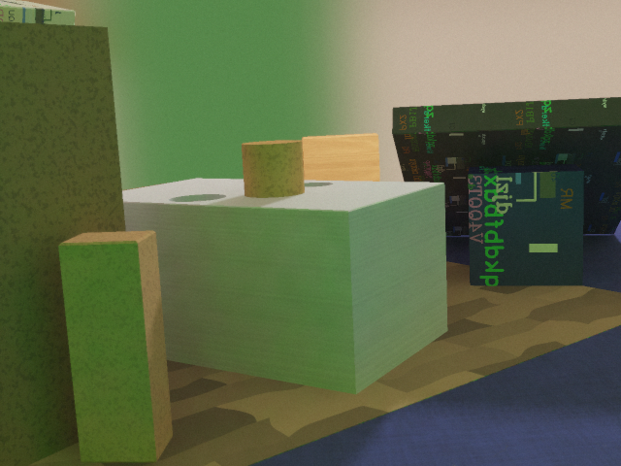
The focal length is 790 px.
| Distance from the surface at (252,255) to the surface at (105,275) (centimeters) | 9 |
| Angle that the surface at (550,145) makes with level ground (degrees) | 29 |
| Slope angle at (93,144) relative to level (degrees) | 90 |
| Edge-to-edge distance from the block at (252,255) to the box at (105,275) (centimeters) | 7 |
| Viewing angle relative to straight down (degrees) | 80 |
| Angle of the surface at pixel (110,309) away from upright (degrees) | 0 |
